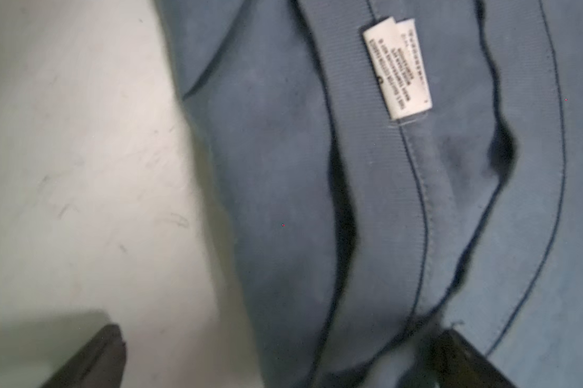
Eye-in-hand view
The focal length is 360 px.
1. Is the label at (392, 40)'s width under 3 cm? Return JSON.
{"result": true}
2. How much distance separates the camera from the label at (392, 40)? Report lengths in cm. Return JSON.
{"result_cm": 10.0}
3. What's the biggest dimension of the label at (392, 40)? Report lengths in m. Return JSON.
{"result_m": 0.026}
